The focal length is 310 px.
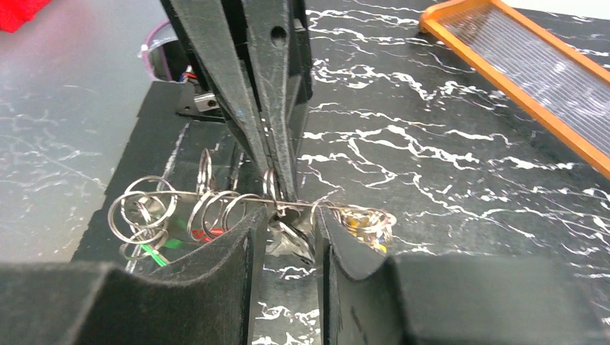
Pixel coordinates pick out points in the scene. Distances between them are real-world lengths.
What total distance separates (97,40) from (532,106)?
60.8cm

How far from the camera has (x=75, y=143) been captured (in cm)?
34.3

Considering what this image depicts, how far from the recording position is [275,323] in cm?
26.6

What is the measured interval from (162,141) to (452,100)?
0.39 metres

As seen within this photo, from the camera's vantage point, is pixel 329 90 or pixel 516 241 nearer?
pixel 516 241

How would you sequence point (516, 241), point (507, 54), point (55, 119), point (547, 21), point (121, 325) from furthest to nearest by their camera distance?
1. point (547, 21)
2. point (507, 54)
3. point (55, 119)
4. point (516, 241)
5. point (121, 325)

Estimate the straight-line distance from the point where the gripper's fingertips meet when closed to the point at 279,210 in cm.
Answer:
0.8

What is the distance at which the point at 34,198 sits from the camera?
1.001 feet

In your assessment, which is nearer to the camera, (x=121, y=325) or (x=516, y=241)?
(x=121, y=325)

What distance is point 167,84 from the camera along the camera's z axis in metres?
0.40

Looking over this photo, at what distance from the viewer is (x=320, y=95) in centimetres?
41.8

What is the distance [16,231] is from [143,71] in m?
0.23

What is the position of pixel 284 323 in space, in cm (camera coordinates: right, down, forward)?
(-1.8, 12.7, 26.6)

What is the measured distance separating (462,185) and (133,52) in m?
0.47

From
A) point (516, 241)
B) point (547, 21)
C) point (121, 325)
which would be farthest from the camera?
point (547, 21)

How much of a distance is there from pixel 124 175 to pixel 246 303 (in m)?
0.28

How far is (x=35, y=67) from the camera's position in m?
0.40

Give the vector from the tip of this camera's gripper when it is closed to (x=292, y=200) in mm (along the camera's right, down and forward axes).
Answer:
(1, -5, 6)

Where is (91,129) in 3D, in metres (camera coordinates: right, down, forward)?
(-0.246, -0.053, 0.356)

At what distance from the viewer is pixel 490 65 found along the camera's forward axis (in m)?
0.48

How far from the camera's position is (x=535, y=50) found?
0.49 metres

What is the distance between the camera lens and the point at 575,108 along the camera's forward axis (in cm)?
44.1

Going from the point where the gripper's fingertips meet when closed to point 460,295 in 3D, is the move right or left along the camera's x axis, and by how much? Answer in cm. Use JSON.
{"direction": "right", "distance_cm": 2.4}

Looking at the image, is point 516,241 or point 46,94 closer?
point 516,241

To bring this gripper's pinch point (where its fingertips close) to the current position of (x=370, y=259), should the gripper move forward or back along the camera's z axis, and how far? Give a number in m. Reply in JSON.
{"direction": "back", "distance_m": 0.068}

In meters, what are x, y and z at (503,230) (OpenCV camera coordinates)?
(0.214, 0.059, 0.334)

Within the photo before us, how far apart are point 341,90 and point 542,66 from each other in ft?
1.07
